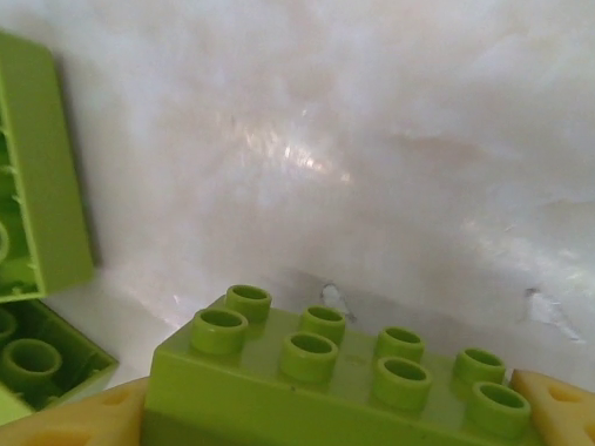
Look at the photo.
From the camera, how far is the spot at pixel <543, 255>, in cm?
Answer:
10.8 cm
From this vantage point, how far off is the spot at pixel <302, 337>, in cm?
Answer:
8.1 cm
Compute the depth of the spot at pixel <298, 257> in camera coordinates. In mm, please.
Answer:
122 mm
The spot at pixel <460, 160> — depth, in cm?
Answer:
11.1 cm
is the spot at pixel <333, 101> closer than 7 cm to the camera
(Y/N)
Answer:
N
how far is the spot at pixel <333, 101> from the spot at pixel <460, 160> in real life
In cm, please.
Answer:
3.5 cm
